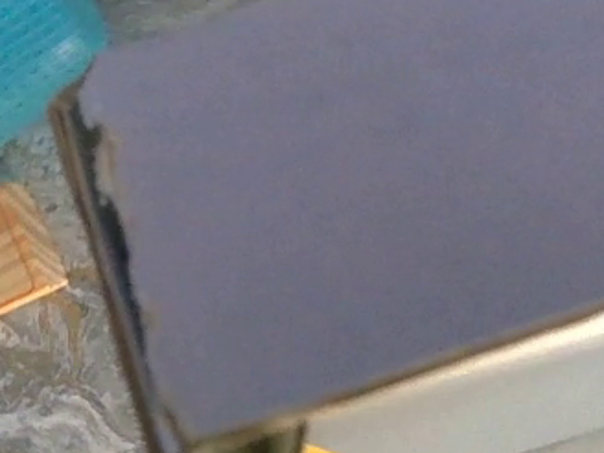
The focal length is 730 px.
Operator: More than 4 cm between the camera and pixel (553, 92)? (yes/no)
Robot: yes
